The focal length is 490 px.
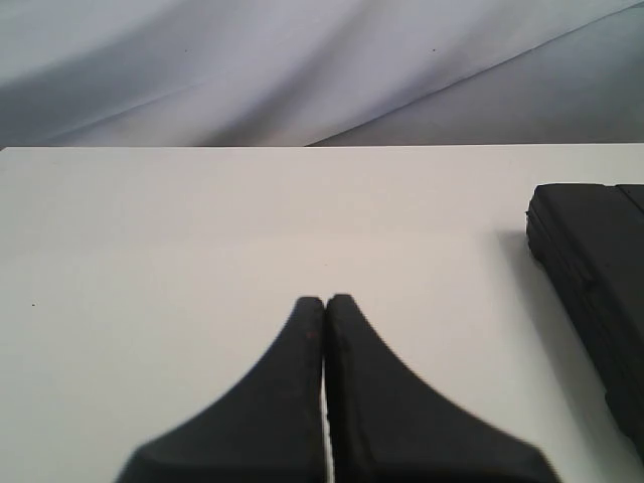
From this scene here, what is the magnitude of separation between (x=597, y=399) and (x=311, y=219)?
29.6 cm

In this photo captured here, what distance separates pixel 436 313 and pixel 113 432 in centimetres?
24.1

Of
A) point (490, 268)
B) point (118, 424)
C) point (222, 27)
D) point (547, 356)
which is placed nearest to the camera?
point (118, 424)

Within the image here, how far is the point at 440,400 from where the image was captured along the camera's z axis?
2.86 inches

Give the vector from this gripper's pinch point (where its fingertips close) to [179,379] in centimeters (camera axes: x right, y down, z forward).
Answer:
(-9.8, 7.8, 22.2)

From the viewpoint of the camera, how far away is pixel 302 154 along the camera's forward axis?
0.665 m

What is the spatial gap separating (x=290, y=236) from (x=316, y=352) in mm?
404

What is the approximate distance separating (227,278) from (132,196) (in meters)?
0.205

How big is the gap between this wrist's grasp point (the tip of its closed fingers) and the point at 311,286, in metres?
0.306

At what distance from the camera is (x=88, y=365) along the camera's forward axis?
0.355 meters

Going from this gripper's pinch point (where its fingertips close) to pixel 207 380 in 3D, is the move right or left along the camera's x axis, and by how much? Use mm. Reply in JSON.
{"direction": "left", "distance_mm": 79}

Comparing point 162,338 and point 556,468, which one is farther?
point 162,338

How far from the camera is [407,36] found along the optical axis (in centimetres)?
85.2

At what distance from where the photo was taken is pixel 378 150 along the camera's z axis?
67.2 cm

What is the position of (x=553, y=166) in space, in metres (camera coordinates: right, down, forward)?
(0.287, -0.065, 0.615)

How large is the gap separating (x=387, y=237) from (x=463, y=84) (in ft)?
1.729

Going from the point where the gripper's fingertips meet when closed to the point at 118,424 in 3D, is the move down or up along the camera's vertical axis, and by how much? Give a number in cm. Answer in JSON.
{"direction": "down", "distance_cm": 9.6}

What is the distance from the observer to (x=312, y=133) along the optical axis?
0.942 meters

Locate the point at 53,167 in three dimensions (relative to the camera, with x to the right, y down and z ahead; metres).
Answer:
(-0.343, -0.067, 0.644)

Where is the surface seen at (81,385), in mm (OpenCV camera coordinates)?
(-162, 113, 340)

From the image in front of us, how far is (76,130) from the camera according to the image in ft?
3.025

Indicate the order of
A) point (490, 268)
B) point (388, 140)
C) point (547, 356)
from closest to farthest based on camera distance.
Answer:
point (547, 356)
point (490, 268)
point (388, 140)

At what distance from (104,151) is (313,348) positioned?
67.7 cm

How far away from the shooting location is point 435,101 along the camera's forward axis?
915mm

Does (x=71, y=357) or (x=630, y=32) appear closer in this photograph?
(x=71, y=357)

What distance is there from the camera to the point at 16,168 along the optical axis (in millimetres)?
644

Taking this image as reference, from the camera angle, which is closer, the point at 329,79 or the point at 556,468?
the point at 556,468
